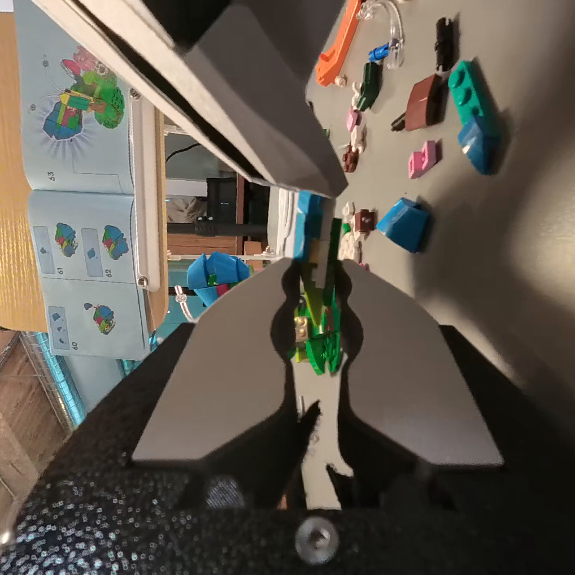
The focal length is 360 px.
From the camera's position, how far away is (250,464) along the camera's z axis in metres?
0.07

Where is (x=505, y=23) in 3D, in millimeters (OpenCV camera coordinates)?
(61, -72, 95)

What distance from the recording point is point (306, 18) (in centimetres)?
8.0

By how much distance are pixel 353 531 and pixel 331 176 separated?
0.272 feet

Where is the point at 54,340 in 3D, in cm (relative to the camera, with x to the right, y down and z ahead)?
(-27.7, 6.5, 46.1)

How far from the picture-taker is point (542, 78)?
8.2cm

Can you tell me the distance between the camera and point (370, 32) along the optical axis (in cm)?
19.4

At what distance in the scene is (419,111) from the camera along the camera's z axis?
12.9 centimetres

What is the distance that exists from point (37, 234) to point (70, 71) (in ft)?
0.57

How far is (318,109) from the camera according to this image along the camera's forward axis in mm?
312

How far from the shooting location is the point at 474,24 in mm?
108

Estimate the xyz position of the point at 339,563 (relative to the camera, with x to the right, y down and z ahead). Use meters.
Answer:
(0.007, 0.036, 0.047)

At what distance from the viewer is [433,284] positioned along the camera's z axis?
0.13 m

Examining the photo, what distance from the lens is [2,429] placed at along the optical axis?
4063mm
